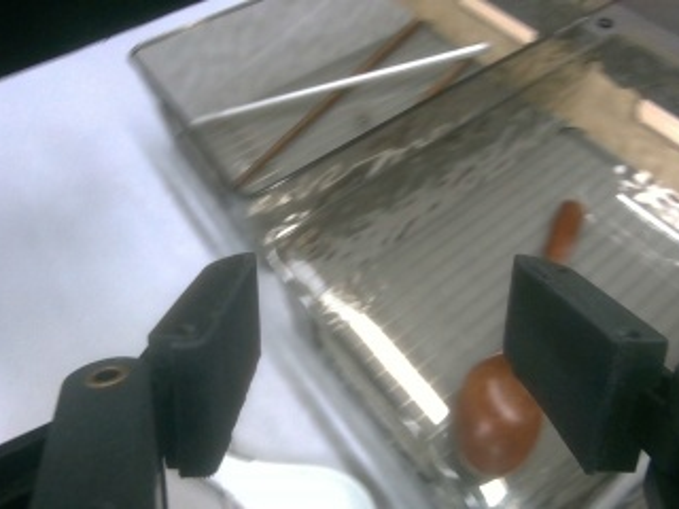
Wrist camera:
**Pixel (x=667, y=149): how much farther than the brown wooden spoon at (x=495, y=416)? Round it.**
The range offset of pixel (x=667, y=149) beyond the brown wooden spoon at (x=495, y=416) is 8 centimetres.

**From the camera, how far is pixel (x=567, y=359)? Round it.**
The depth at pixel (x=567, y=359) is 8 centimetres.

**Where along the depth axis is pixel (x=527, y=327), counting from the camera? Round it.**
The estimated depth of pixel (x=527, y=327) from the camera is 9 centimetres.

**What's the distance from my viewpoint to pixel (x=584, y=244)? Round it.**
The depth of pixel (x=584, y=244) is 29 centimetres.

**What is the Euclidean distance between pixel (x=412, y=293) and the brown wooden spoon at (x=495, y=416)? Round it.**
A string stretched from pixel (x=412, y=293) to the brown wooden spoon at (x=495, y=416) would measure 8 centimetres.

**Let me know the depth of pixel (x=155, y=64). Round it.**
From where the picture was taken, pixel (x=155, y=64) is about 31 centimetres away.

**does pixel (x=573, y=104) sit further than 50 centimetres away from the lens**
No

